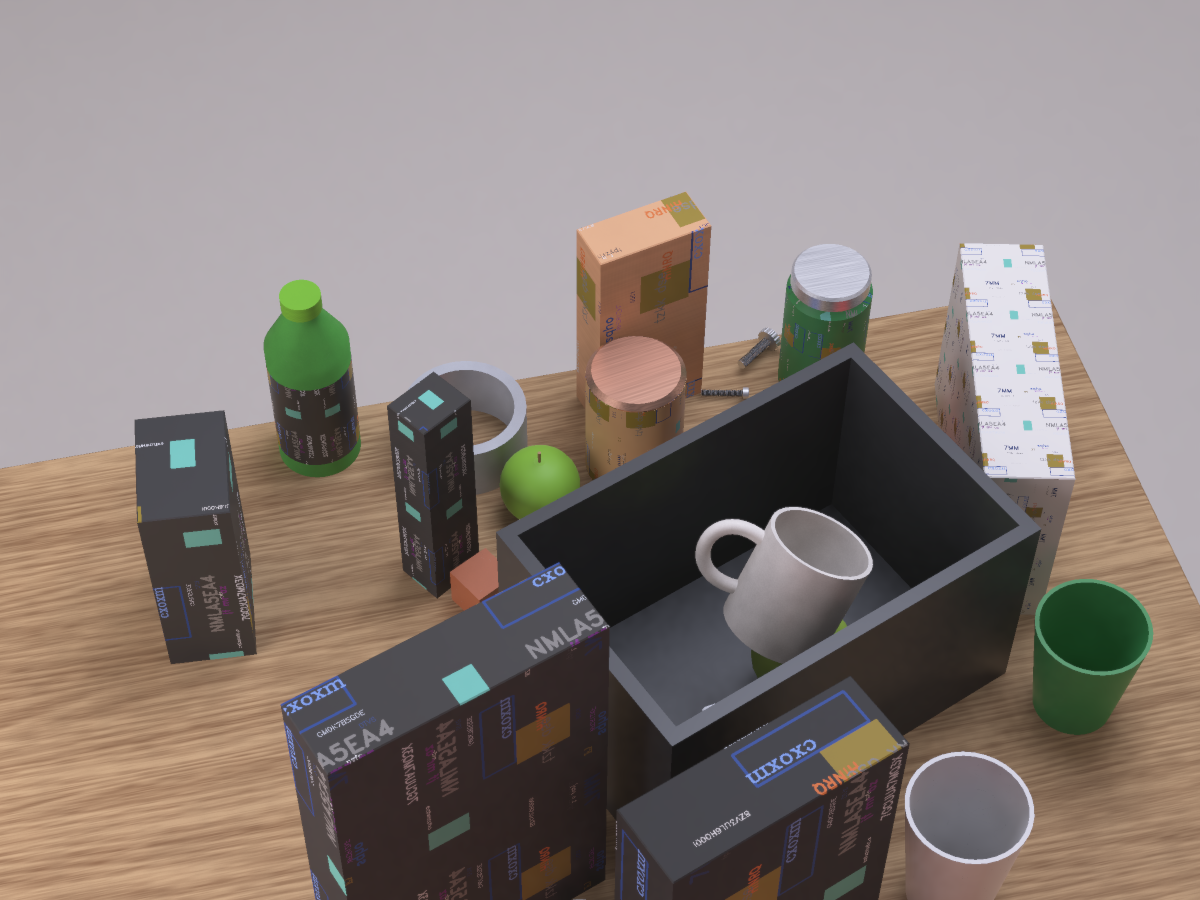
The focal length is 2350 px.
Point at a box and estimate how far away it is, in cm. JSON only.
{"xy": [434, 481], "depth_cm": 162.4}
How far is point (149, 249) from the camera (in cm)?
287.3
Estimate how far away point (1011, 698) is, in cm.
167.3
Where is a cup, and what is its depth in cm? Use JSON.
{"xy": [1086, 641], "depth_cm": 166.3}
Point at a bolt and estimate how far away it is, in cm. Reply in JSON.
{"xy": [764, 343], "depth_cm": 186.9}
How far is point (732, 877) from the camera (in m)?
1.378
